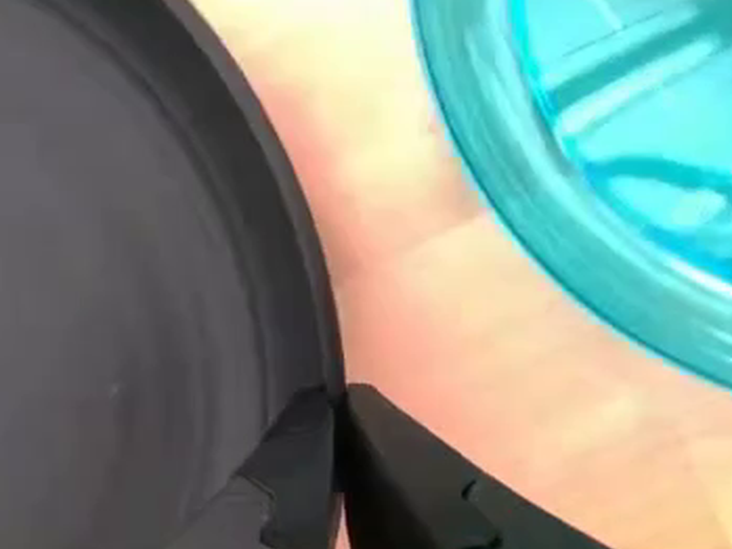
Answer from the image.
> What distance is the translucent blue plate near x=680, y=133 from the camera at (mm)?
Around 134 mm.
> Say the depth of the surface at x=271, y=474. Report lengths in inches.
Around 2.8 in.
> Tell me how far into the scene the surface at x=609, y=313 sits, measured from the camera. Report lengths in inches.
Around 5.3 in.
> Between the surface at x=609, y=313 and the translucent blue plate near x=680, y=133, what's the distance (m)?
Around 0.035 m.
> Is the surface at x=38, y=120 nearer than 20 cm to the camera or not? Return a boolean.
True
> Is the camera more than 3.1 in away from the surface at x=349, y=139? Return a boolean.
True
